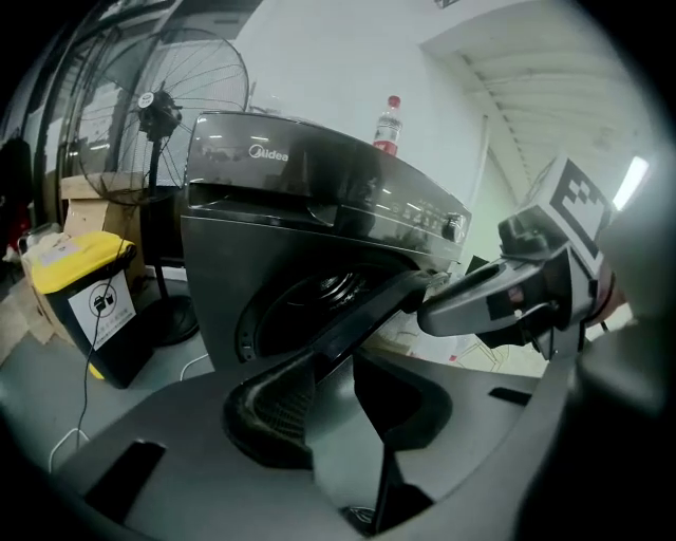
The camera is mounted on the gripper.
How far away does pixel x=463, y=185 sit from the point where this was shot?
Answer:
The camera is 123.3 centimetres from pixel x=463, y=185.
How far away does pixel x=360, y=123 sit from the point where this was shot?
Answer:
The camera is 75.4 centimetres from pixel x=360, y=123.
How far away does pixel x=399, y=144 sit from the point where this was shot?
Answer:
The camera is 88.1 centimetres from pixel x=399, y=144.
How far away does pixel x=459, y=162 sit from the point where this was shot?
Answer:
The camera is 109.9 centimetres from pixel x=459, y=162.
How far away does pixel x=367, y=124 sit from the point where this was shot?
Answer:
The camera is 76.5 centimetres from pixel x=367, y=124.
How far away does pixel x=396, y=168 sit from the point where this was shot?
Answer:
The camera is 20.5 centimetres from pixel x=396, y=168.
